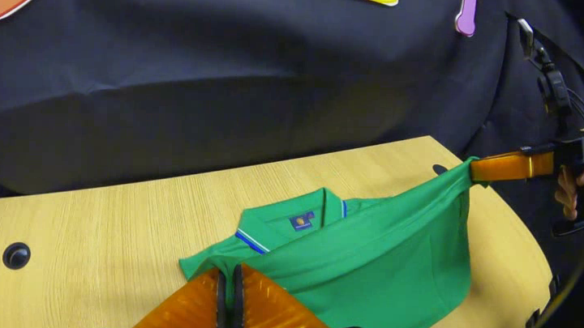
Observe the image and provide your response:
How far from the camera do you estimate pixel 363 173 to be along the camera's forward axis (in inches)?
19.14

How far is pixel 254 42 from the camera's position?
311mm

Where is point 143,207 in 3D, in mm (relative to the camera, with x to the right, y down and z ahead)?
(-209, 73, 322)

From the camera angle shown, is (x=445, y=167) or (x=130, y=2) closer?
(x=130, y=2)

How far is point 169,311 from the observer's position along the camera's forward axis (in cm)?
8.3

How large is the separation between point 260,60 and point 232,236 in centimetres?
27.2

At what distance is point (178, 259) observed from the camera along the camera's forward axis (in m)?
0.27

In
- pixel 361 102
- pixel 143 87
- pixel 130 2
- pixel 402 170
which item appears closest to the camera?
pixel 130 2

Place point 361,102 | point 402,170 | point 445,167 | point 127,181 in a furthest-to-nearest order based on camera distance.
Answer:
point 445,167 → point 402,170 → point 361,102 → point 127,181

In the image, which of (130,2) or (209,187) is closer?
(130,2)

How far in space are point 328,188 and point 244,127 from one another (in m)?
0.18

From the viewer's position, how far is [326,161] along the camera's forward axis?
0.50 meters

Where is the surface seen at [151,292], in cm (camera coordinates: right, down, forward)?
(-14.5, 16.4, 22.1)

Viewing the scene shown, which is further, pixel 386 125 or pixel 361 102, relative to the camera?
pixel 386 125

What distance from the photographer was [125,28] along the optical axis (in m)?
0.22

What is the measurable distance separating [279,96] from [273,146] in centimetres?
10.7

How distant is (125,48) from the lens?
237 mm

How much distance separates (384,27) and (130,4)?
38.7cm

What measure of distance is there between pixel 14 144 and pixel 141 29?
0.27 metres

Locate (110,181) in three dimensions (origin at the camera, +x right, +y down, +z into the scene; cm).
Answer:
(-28.8, 3.4, 34.1)

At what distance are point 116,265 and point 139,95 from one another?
0.25 metres

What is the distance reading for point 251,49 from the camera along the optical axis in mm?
316

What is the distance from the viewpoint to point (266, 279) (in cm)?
12.4
